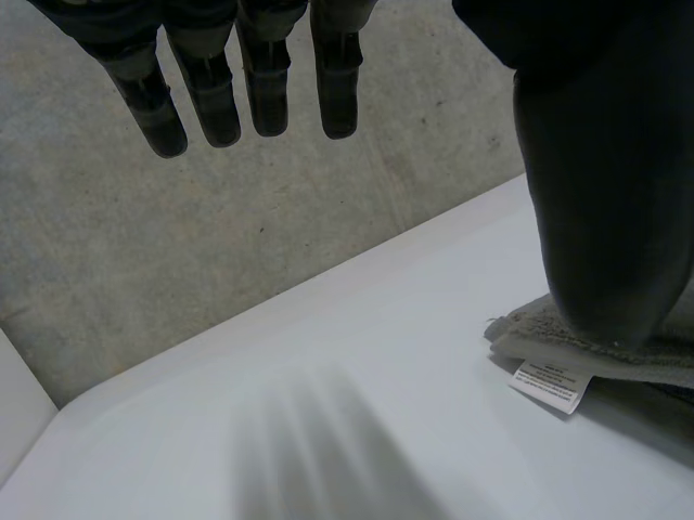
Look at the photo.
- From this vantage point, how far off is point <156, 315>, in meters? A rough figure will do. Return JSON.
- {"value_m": 0.61}
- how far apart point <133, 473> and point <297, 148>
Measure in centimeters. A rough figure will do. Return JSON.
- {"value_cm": 46}
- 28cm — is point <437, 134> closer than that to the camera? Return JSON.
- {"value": false}
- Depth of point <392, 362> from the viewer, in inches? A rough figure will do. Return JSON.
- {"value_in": 14}
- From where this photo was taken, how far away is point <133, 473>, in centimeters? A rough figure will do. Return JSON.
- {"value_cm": 34}
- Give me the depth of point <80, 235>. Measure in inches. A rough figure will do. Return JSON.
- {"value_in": 22}
